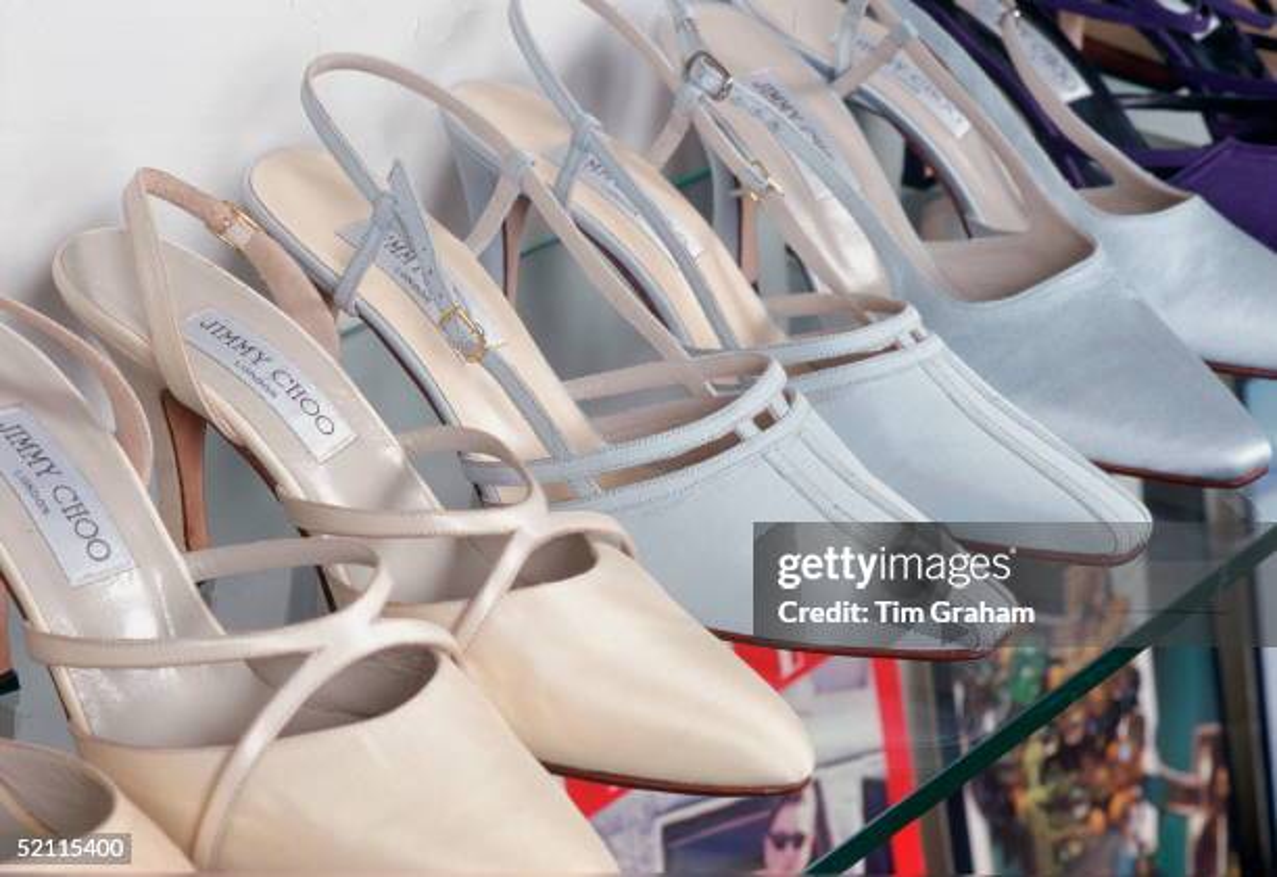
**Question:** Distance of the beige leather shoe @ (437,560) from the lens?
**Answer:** 76.0 centimetres

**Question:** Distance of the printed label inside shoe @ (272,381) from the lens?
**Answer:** 77.8 centimetres

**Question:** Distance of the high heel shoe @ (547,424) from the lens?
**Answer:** 79.2 centimetres

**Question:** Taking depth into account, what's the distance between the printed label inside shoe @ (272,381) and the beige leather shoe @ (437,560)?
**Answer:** 6.3 centimetres

